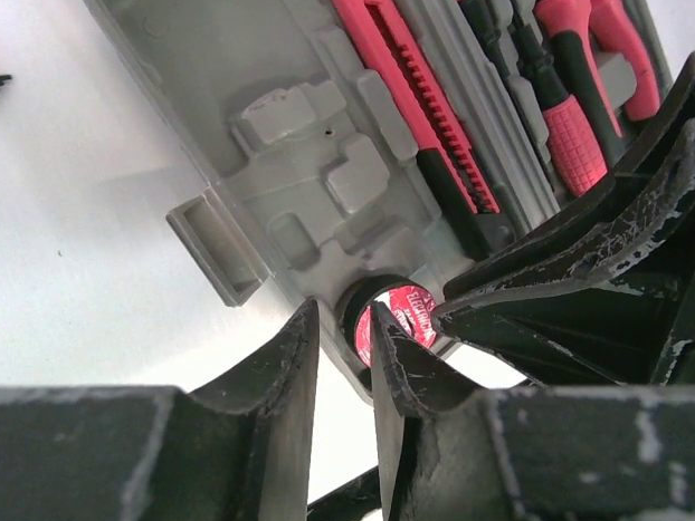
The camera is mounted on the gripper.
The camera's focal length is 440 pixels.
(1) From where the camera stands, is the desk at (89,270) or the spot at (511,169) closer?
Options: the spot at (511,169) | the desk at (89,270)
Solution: the desk at (89,270)
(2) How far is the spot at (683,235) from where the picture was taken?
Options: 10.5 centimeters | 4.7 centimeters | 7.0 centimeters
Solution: 10.5 centimeters
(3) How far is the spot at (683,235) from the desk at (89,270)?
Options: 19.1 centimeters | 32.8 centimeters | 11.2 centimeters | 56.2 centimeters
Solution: 19.1 centimeters
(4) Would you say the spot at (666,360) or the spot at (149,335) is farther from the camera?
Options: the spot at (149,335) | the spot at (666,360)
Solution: the spot at (149,335)
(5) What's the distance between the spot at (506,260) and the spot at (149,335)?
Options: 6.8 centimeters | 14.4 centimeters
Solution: 14.4 centimeters
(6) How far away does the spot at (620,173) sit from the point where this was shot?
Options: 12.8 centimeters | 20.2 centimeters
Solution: 12.8 centimeters
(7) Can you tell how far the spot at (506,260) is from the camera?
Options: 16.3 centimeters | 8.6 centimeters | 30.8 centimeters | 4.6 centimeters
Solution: 16.3 centimeters
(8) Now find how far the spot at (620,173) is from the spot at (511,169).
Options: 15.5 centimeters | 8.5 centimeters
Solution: 8.5 centimeters
